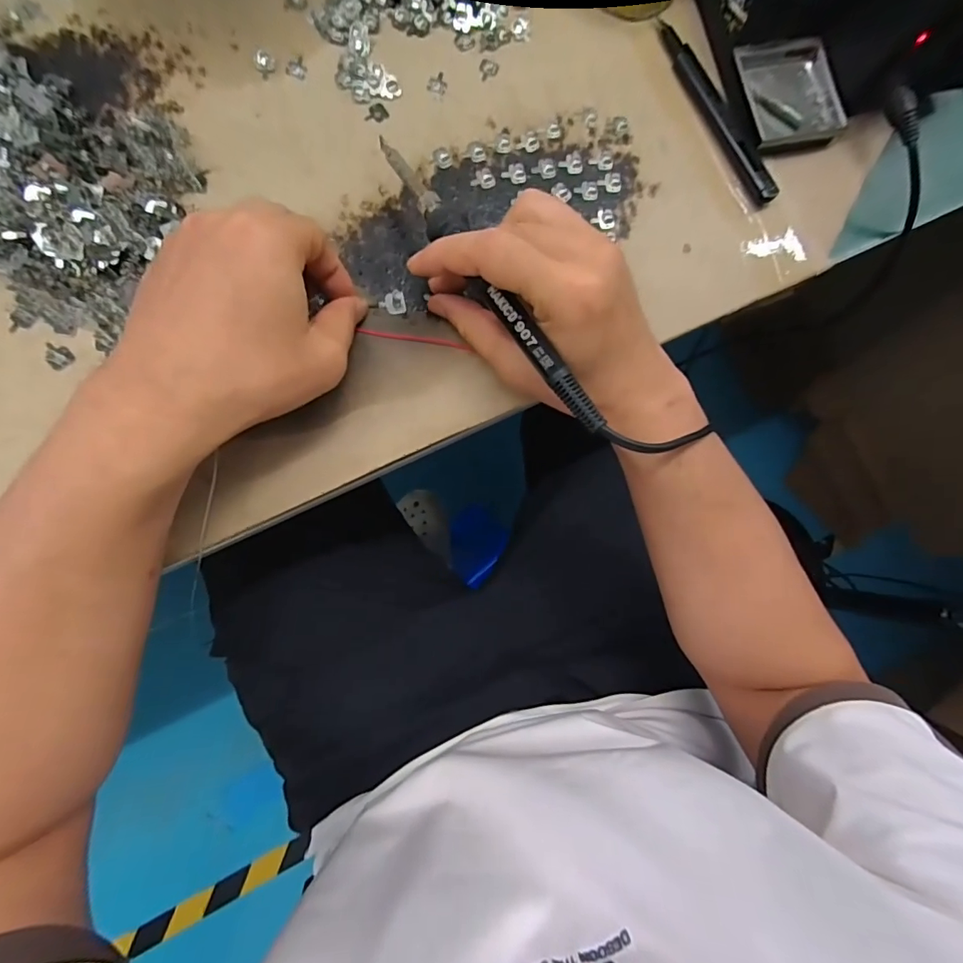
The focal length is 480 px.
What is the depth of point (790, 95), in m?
0.318
